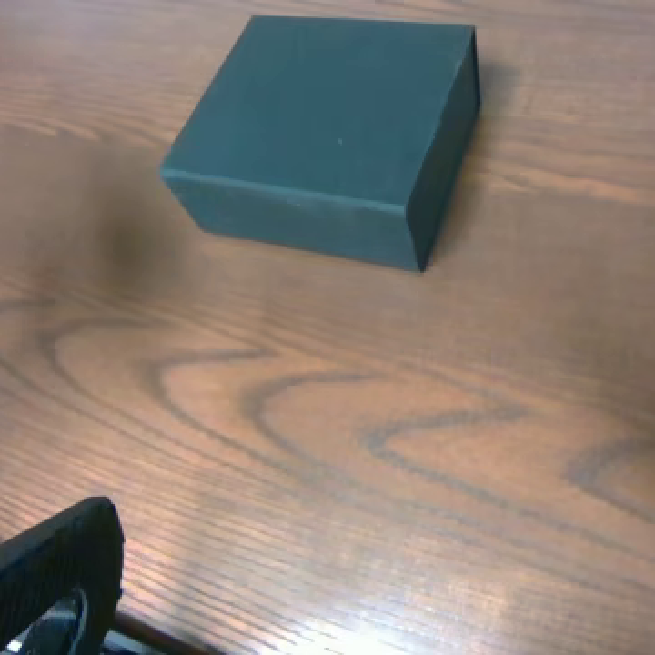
Question: Is the closest approach of the TCP's axis to the box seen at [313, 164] within 0.032 m?
(A) No (B) Yes
Answer: A

Question: How far should I advance the hand so its fingertips are level with the box?
(A) 0.70 m (B) 0.35 m
Answer: B

